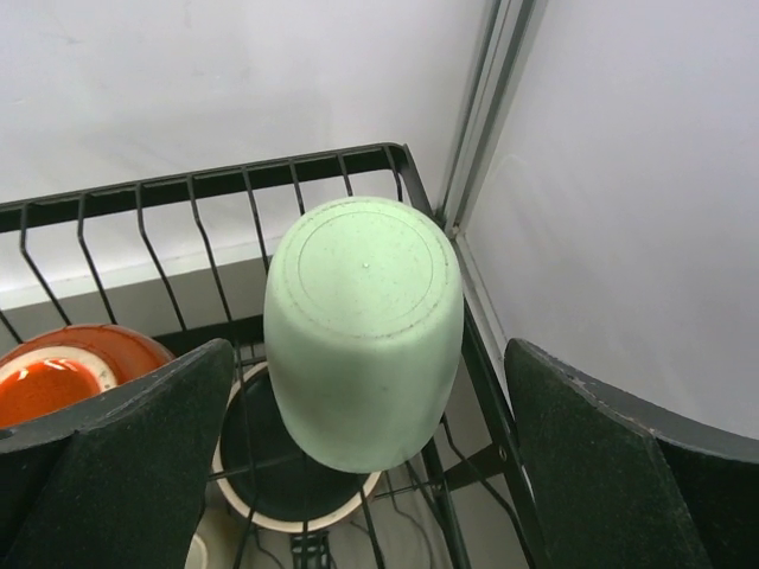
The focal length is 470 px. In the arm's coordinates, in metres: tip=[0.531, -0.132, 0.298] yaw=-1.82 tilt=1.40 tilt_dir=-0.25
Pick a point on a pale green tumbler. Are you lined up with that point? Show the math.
Pale green tumbler: at (364, 302)
Going straight down, the gripper lands at: (367, 351)
Offset right in the image ~ -0.001 m
Offset up in the image ~ -0.002 m
Image right, in the arm's axes = (cos(yaw), sin(yaw)) = (cos(-1.82), sin(-1.82)) = (-0.247, -0.969)
Image up, in the arm's axes = (-sin(yaw), cos(yaw)) = (0.969, -0.247)
Move = offset right * image right + offset up * image up = -0.001 * (-0.247, -0.969) + (-0.002) * (0.969, -0.247) = (-0.002, 0.001) m
Target = tip + move = (0.531, -0.132) + (-0.002, 0.001) = (0.529, -0.131) m
Length of the move = sqrt((-0.002)**2 + 0.001**2) = 0.002 m
Lined up (within 0.02 m)? 0.002 < 0.02, so yes
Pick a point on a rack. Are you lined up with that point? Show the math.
Rack: at (191, 189)
Going straight down, the gripper lands at: (367, 351)
Offset right in the image ~ -0.076 m
Offset up in the image ~ 0.080 m
Image right, in the arm's axes = (cos(yaw), sin(yaw)) = (cos(-1.82), sin(-1.82)) = (-0.247, -0.969)
Image up, in the arm's axes = (-sin(yaw), cos(yaw)) = (0.969, -0.247)
Move = offset right * image right + offset up * image up = -0.076 * (-0.247, -0.969) + 0.080 * (0.969, -0.247) = (0.096, 0.054) m
Target = tip + move = (0.531, -0.132) + (0.096, 0.054) = (0.627, -0.078) m
Length of the move = sqrt(0.096**2 + 0.054**2) = 0.110 m
Lined up (within 0.02 m)? 0.110 >= 0.02, so no
